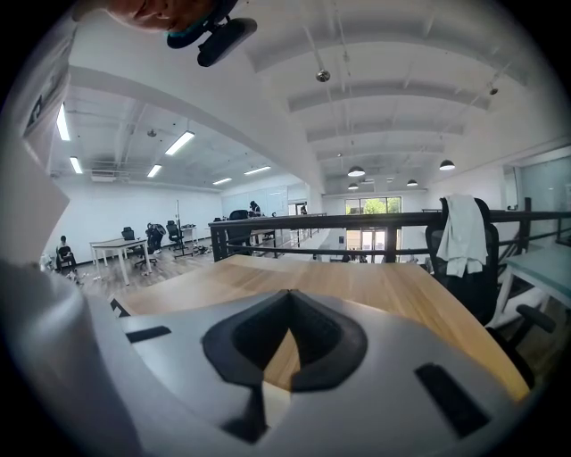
- black railing position in the image: (357, 222)
- estimated depth of the bare table located at (375, 291) (metres): 0.39
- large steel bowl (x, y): not visible
- proximity winner pixel (233, 116) vs pixel (177, 172): pixel (233, 116)
